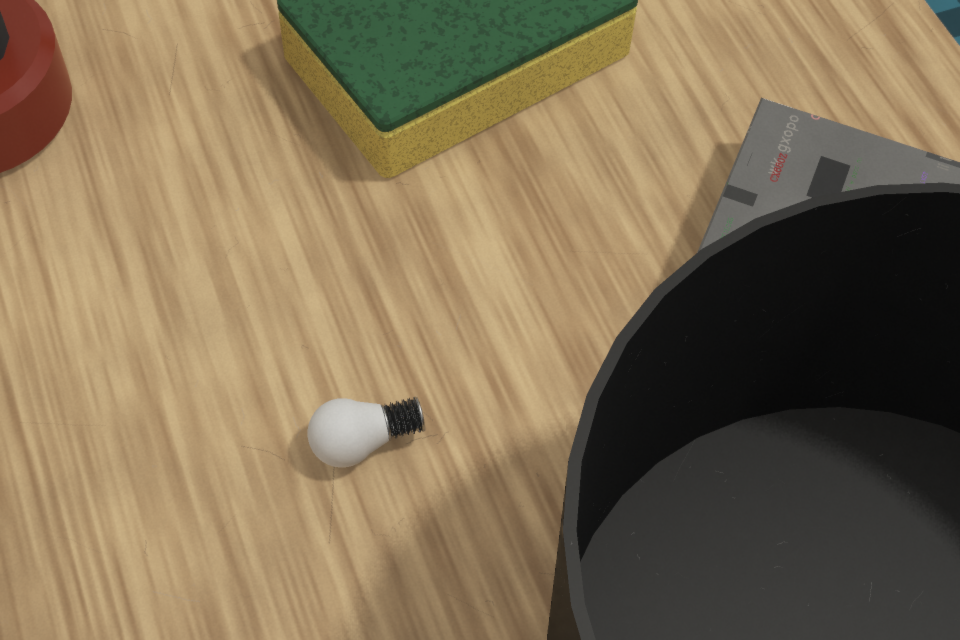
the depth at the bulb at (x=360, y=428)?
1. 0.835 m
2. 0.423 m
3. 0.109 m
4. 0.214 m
2.
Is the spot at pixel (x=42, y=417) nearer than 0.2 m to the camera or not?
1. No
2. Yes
1.
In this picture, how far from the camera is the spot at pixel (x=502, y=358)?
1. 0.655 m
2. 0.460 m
2.
